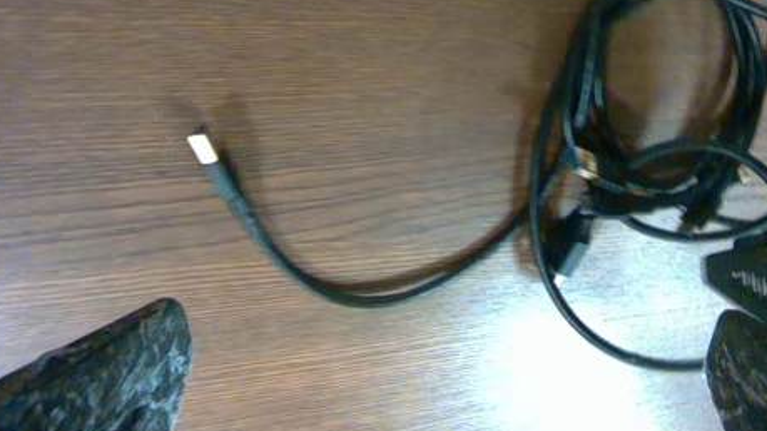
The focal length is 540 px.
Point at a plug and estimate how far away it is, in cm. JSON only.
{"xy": [568, 233], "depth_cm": 28.2}
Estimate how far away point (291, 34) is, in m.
0.23
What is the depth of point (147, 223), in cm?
22.5
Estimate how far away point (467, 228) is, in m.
0.27
